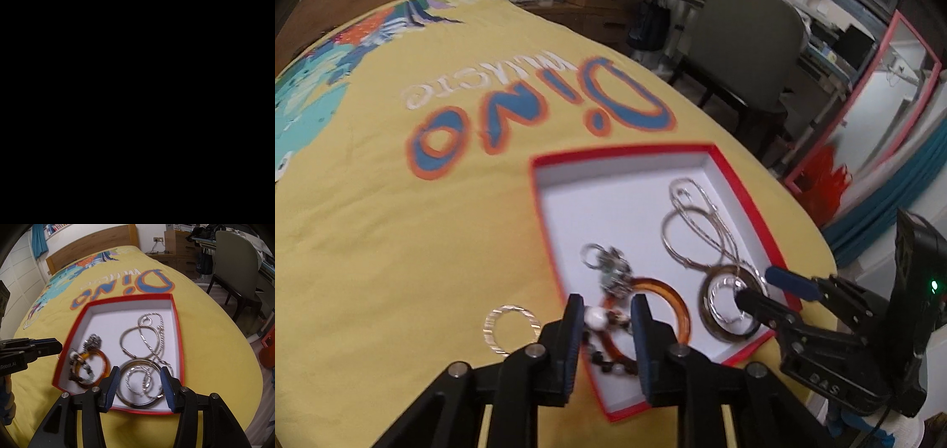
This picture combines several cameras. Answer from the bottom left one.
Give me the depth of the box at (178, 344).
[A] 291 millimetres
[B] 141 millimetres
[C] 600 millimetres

[B]

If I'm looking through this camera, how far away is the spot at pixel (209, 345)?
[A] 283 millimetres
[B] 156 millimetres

[B]

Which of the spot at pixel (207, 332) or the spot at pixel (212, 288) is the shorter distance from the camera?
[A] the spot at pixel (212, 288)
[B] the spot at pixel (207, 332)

[B]

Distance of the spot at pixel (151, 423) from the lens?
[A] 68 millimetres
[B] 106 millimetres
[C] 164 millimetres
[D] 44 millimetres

[B]

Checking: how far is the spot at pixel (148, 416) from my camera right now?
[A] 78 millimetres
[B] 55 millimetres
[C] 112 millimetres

[C]

